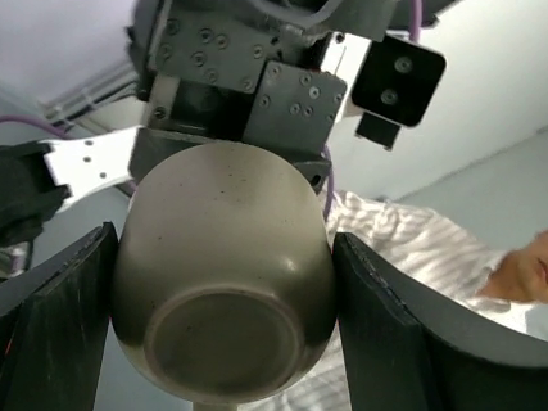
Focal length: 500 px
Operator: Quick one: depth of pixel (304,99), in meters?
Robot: That's 0.241 m.
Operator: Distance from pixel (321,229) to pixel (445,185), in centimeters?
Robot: Approximately 205.2 cm.
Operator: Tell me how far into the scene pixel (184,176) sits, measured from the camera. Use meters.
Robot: I'd say 0.134 m.
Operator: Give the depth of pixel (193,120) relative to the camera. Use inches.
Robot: 9.2 in, roughly.
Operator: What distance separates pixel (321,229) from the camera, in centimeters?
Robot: Somewhere near 13.7 cm.
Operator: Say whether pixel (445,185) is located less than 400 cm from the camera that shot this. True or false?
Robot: true
